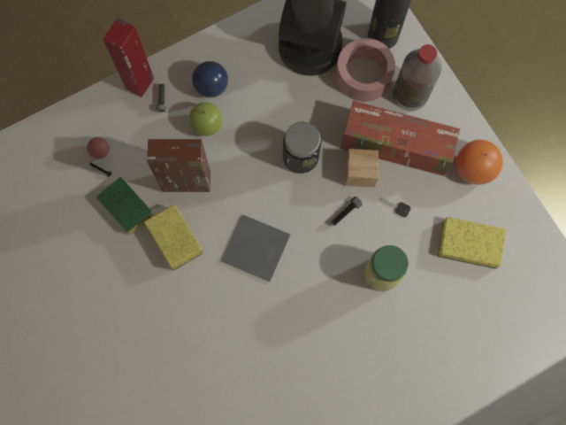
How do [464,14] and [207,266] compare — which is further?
[464,14]

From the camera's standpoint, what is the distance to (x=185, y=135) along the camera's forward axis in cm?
136.6

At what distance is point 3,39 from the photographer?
96.29 inches

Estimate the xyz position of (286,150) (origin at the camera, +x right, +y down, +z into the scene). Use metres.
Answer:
(0.005, -0.105, 1.276)

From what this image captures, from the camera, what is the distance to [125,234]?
1.316 meters

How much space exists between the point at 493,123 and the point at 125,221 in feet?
4.841

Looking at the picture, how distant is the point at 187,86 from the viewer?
4.565ft

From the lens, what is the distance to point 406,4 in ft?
4.193

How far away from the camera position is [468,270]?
4.282 ft

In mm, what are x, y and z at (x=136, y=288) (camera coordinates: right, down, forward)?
(-254, 131, 1291)

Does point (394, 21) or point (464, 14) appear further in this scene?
point (464, 14)

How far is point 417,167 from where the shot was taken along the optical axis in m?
1.345

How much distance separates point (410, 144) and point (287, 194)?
0.234 m

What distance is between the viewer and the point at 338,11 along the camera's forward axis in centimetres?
127.0

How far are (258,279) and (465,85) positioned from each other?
1.393 metres

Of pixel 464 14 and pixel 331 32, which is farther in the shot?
pixel 464 14

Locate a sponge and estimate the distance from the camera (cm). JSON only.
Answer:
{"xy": [471, 243], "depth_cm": 129.1}

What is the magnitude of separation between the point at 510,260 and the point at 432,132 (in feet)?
0.869
